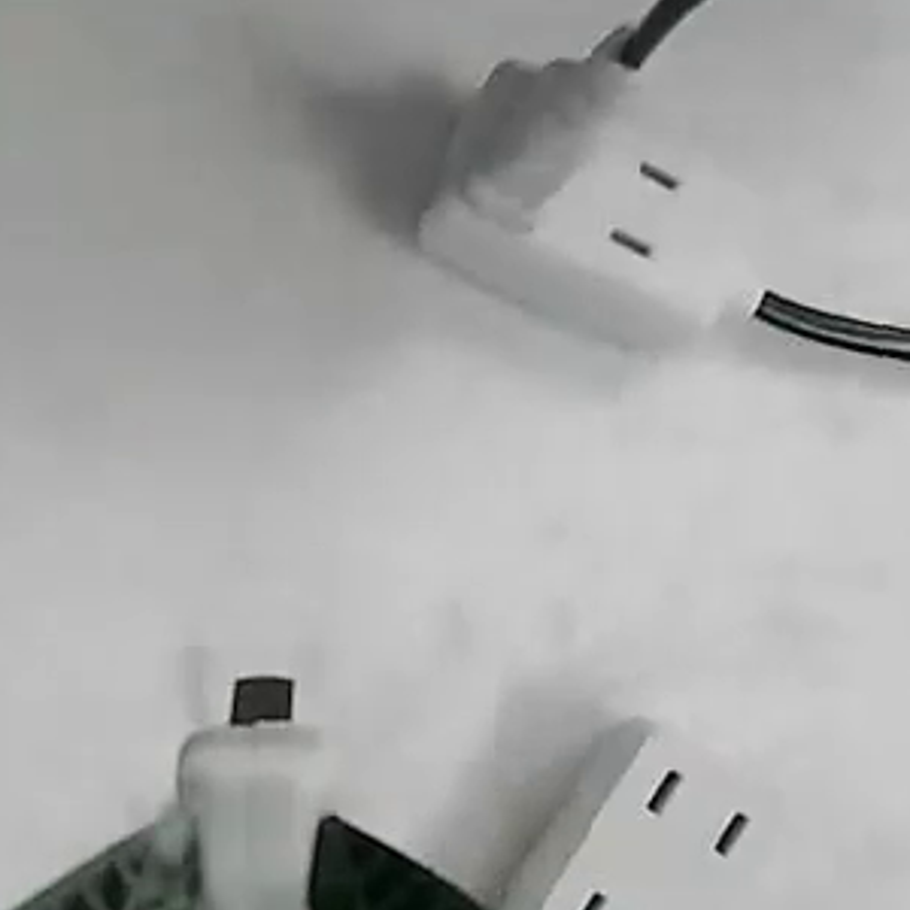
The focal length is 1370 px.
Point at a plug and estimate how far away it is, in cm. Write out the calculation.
Pixel: (574, 204)
Edge pixels: (460, 128), (745, 270)
Apparent size = sqrt((745 - 460)^2 + (270 - 128)^2) = 318 px
Physical size ≈ 4.9 cm
Distance = focal length * physical size / apparent size = 1370 * 4.9 / 318 = 21.1 cm
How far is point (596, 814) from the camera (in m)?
0.215
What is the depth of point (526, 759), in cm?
21.4
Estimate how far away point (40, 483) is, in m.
0.208
